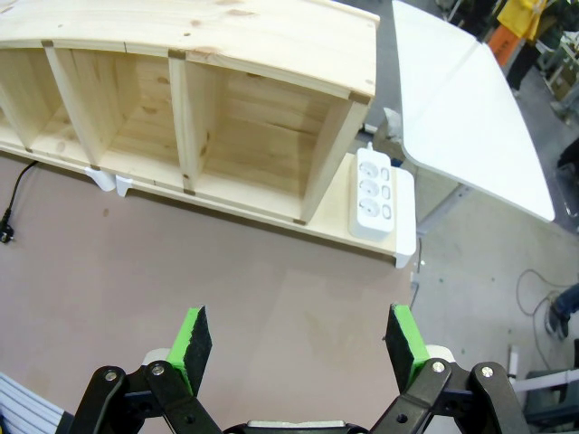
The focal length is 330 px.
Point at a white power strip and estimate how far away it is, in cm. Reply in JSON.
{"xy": [371, 174], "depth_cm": 58.2}
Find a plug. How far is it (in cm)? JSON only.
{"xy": [6, 232], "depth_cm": 45.8}
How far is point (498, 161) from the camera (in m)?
0.87
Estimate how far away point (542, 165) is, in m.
2.50
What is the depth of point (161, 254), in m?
0.53
